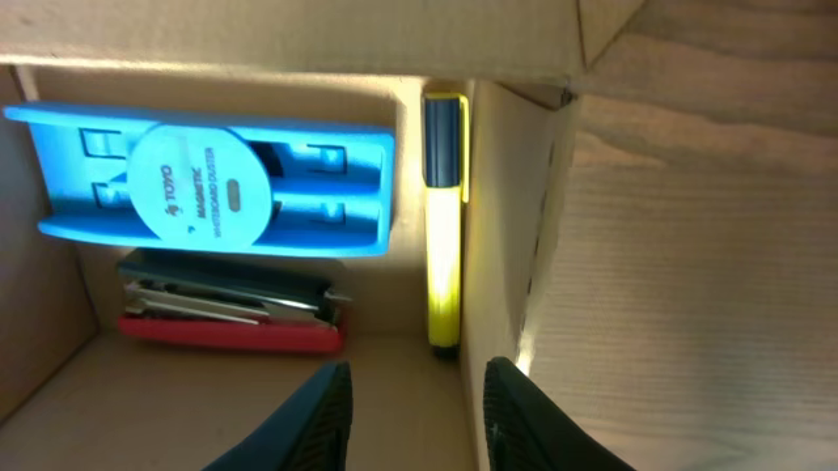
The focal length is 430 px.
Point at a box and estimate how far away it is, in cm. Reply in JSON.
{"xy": [118, 403], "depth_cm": 17.2}
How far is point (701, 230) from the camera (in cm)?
20.2
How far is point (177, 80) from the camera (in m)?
0.17
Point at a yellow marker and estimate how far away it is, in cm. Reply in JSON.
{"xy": [447, 105], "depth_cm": 15.2}
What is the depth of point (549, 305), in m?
0.22
